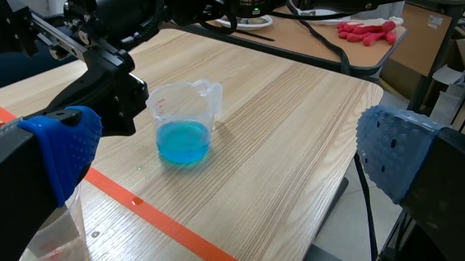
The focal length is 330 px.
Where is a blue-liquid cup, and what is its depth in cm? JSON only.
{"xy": [180, 142], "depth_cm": 42.2}
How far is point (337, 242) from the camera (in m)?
1.145
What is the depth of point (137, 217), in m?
0.367
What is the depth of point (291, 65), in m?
0.743
